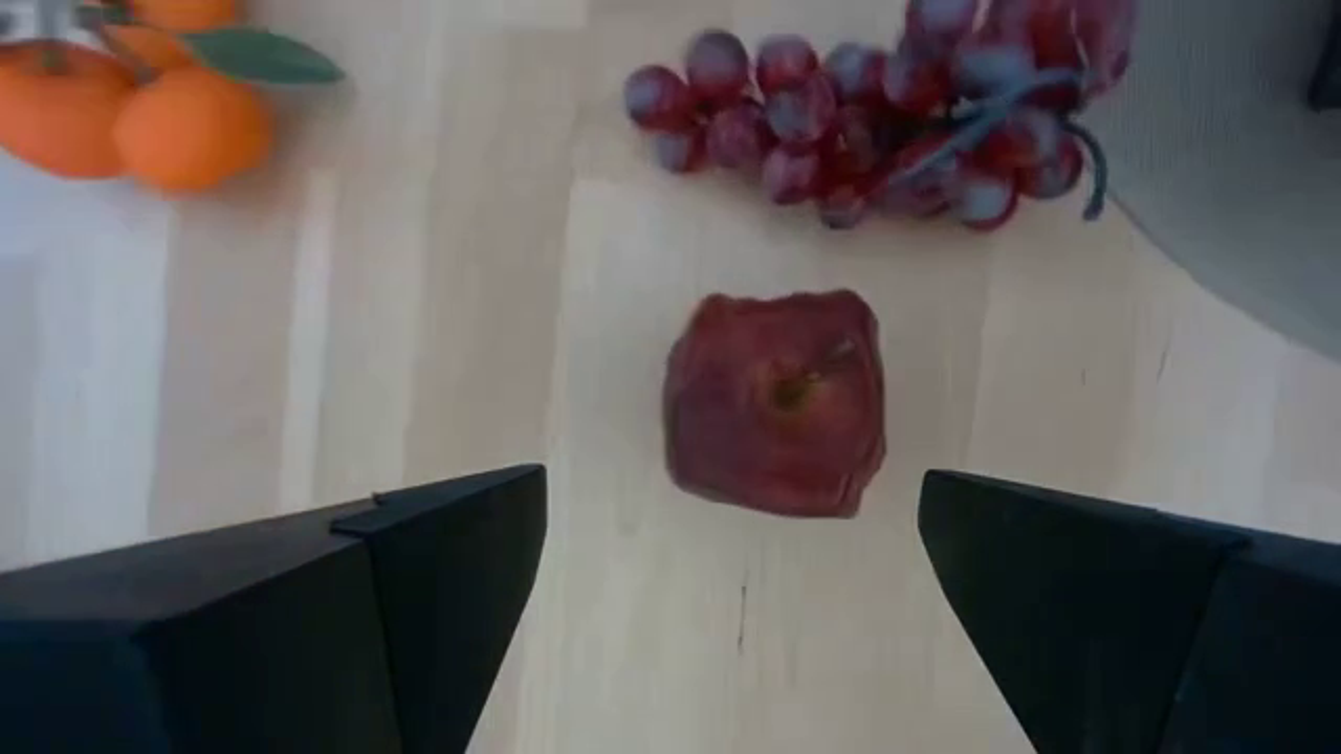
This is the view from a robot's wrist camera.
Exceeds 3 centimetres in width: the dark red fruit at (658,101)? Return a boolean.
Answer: false
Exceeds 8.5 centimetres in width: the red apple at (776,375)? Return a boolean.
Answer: false
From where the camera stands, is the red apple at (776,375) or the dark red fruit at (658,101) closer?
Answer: The red apple sits closer.
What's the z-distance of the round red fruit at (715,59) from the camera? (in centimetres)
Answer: Roughly 19.0 centimetres from the viewpoint.
